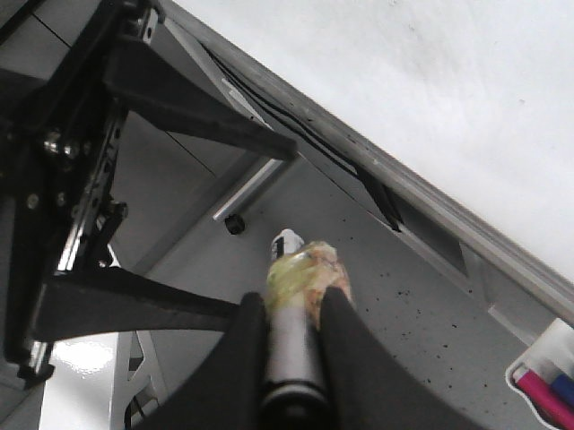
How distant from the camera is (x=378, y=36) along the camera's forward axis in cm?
27.1

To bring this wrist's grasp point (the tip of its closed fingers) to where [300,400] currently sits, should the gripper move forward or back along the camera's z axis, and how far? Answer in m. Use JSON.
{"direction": "back", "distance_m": 0.038}

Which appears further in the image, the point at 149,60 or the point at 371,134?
the point at 371,134

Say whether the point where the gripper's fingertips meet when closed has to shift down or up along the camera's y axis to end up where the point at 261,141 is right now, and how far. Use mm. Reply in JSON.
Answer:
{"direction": "up", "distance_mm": 58}

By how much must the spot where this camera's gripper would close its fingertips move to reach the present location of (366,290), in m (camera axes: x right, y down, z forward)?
(0.201, 0.194, 1.052)

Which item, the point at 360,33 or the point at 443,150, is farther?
the point at 360,33

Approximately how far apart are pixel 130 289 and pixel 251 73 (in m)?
0.273

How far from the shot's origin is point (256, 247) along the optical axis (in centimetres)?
137.1

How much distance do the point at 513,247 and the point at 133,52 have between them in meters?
0.205

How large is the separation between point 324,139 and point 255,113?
0.666m

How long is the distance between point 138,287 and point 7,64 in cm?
90.0

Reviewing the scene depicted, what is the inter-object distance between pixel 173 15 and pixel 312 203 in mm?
914

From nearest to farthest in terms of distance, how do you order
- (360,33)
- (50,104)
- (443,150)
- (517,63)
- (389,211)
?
(50,104) < (517,63) < (443,150) < (360,33) < (389,211)

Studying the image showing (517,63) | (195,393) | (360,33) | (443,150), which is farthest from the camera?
(360,33)

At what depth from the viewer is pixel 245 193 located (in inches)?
55.48

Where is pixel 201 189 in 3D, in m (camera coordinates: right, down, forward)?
(-0.279, -0.051, 1.370)

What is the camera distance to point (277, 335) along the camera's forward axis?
0.095 m

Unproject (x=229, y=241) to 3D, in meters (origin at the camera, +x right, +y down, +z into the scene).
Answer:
(-0.199, 0.116, 1.422)

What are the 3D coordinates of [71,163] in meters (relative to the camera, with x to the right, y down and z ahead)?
(-0.084, -0.016, 0.169)

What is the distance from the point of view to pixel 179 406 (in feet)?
0.219

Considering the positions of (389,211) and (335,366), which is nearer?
(335,366)

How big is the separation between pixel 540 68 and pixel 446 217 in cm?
9.4

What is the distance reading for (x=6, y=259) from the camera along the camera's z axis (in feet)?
0.479

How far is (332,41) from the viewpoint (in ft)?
1.002

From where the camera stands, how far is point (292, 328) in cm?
9.6

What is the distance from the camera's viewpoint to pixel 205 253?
143.9 centimetres

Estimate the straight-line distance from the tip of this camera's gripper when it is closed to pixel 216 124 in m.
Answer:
0.089
